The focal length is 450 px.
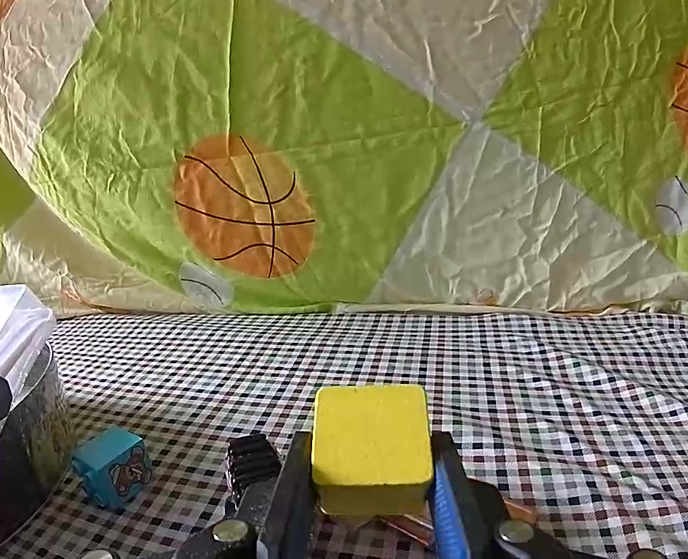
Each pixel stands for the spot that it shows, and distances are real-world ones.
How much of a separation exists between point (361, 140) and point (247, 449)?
1.064 ft

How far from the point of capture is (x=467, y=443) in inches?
10.50

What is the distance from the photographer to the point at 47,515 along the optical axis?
20.3 cm

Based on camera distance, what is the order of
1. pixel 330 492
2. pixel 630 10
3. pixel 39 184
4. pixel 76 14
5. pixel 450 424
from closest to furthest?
pixel 330 492 < pixel 450 424 < pixel 630 10 < pixel 76 14 < pixel 39 184

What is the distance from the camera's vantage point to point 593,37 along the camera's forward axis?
1.232ft

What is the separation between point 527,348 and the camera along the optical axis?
0.39 meters

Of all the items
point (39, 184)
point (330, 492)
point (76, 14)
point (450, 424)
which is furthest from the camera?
point (39, 184)

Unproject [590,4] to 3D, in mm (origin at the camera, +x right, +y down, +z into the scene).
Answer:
(255, -306, 365)

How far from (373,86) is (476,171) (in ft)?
0.44

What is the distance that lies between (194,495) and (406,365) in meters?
0.21

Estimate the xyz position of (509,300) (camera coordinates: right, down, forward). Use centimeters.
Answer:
(18.1, 2.1, 47.2)

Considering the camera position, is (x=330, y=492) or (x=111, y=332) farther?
(x=111, y=332)

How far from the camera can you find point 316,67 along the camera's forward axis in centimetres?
41.6

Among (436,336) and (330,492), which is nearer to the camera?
(330,492)

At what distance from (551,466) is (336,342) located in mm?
244

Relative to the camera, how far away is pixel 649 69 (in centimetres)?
37.4

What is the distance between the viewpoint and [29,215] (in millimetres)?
505

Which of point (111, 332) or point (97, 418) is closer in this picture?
point (97, 418)

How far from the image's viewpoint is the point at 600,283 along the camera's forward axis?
1.456 feet

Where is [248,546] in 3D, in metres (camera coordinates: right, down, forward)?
(-0.018, 0.049, 0.071)

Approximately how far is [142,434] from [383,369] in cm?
20.5

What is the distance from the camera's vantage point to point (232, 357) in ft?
1.37

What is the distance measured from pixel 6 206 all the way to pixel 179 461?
494mm
